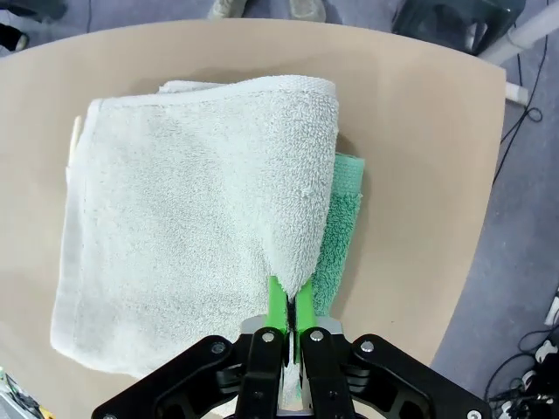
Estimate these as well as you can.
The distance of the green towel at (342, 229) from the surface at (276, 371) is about 9.9 centimetres.
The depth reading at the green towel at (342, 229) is 16.8 centimetres.
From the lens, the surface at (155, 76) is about 20.6 centimetres away.
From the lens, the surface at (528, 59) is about 78.6 centimetres away.
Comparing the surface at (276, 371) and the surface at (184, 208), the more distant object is the surface at (184, 208).
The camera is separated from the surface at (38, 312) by 31.0 centimetres.
